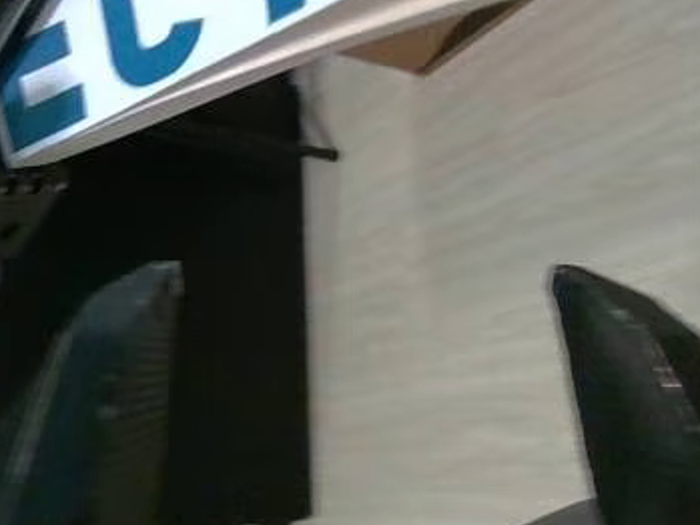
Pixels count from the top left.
Is the spot at pixel column 63, row 381 more distant from the camera than 4 in? Yes or no? No.
How big is the depth gap between the spot at pixel column 23, row 157 and the spot at pixel column 85, row 481? Round it. Reply in plain English. My estimate is 4 in.
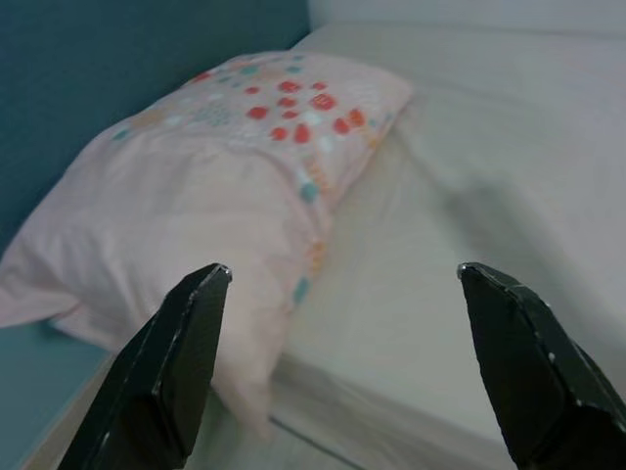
Is the spot at pixel column 423, row 25 more distant from the camera than 20 in? Yes or no? Yes.
How big is the depth gap between the spot at pixel column 109, row 121 and the spot at pixel column 13, row 137? Round it. Reply in plain English. My estimate is 4 in.
